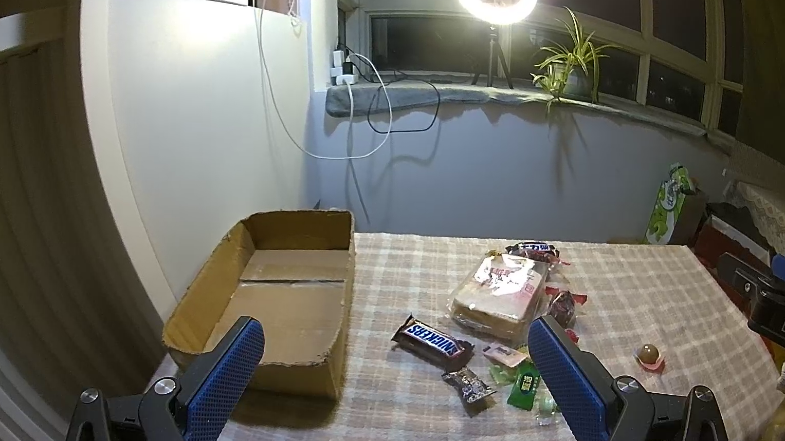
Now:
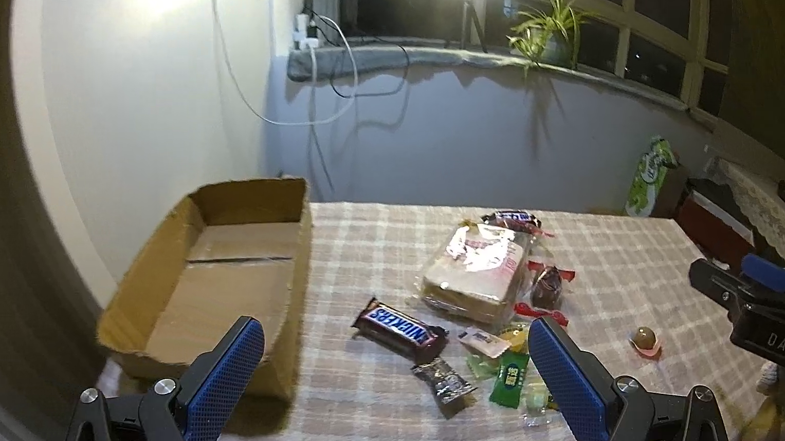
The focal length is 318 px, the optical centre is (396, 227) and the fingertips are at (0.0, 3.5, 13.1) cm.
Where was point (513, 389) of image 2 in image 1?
[527, 394]
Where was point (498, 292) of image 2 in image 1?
[518, 312]
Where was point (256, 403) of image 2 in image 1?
[309, 401]
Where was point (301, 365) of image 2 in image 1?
[347, 371]
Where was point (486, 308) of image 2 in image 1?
[507, 326]
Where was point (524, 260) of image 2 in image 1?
[542, 285]
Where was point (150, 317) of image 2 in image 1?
[207, 326]
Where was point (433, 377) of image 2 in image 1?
[460, 382]
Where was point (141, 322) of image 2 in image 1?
[199, 330]
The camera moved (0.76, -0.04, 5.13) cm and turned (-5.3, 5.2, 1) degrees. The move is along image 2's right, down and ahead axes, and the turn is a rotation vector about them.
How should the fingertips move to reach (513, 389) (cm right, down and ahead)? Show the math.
Match in image 1: (527, 394)
Lens distortion: too large to triangulate
Estimated depth ≈ 21.2 cm
Right of the camera ≈ 9.1 cm
Down from the camera ≈ 12.7 cm
Offset = (right, down, depth) − fingertips = (9.1, 12.7, 21.2) − (0.0, 3.5, 13.1) = (9.1, 9.2, 8.1) cm
Between the fingers? no
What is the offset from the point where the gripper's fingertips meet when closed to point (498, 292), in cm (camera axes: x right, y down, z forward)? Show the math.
Match in image 1: (518, 312)
Lens distortion: too large to triangulate
Estimated depth ≈ 26.8 cm
Right of the camera ≈ 9.1 cm
Down from the camera ≈ 5.8 cm
Offset = (right, down, depth) − fingertips = (9.1, 5.8, 26.8) − (0.0, 3.5, 13.1) = (9.1, 2.3, 13.7) cm
Between the fingers? no
